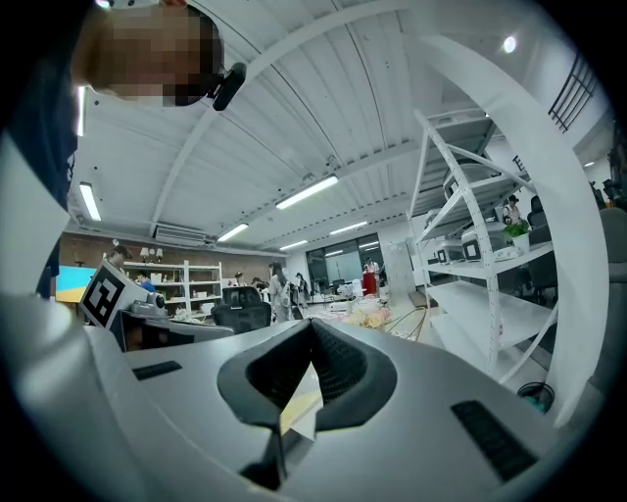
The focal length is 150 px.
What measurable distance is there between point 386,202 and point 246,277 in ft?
16.578

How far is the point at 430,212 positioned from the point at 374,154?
4.263 ft

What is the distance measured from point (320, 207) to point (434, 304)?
11.589ft

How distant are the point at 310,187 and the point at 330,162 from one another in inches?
22.26

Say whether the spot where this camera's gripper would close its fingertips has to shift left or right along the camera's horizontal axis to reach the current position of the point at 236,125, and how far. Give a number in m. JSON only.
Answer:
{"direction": "left", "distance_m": 0.884}

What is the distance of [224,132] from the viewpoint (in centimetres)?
135.9

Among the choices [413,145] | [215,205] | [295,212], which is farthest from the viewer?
[295,212]

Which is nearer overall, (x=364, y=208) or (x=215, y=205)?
(x=215, y=205)

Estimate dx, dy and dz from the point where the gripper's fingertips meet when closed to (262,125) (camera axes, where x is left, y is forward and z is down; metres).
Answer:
(0.599, 1.288, -1.516)

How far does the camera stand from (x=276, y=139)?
1.641 metres

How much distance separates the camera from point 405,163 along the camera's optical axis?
228.5 centimetres

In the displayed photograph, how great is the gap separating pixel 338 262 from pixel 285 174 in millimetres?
3087

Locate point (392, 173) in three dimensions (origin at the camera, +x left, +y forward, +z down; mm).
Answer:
(-1585, 2568, -1516)

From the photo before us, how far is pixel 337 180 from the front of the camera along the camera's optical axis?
2.099 meters

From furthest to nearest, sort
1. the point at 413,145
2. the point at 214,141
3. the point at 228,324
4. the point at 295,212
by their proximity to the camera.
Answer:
the point at 295,212, the point at 413,145, the point at 214,141, the point at 228,324

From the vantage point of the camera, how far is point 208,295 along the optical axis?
3655 mm

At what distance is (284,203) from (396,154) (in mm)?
2002

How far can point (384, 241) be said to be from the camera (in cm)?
467.4

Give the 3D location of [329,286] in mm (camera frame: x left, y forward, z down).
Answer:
(-514, 4531, 1199)

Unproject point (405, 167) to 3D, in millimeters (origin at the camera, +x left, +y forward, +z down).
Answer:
(-1787, 2392, -1587)

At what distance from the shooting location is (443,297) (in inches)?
54.29

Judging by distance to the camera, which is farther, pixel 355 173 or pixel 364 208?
pixel 364 208

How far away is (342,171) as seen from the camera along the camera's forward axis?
2300 mm

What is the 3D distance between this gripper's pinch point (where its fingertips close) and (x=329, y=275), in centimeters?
462.3

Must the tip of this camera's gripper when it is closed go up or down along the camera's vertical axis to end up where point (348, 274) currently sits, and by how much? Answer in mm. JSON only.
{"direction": "down", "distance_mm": 728}

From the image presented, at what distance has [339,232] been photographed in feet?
15.125

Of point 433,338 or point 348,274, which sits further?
point 348,274
